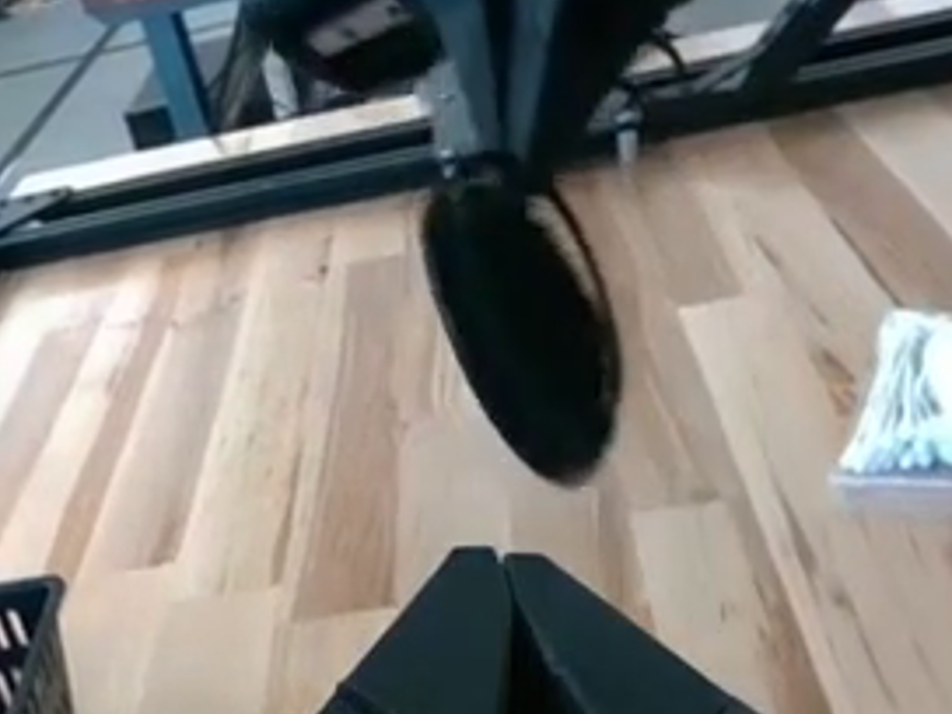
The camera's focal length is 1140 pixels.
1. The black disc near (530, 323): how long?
Looks like 0.070 m.
